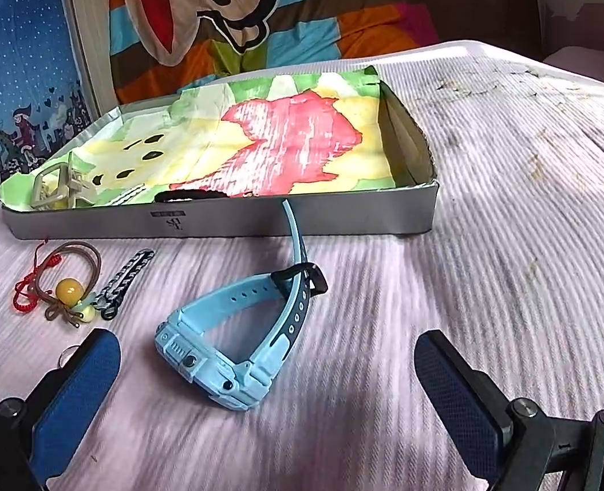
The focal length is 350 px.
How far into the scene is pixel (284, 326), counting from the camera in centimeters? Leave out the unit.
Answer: 14.6
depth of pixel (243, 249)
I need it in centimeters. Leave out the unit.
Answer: 21.0
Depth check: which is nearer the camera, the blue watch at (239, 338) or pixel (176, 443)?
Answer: pixel (176, 443)
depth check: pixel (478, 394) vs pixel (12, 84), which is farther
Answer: pixel (12, 84)
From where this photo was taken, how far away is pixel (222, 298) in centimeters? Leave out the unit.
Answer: 16.4
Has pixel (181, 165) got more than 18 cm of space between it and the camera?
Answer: Yes
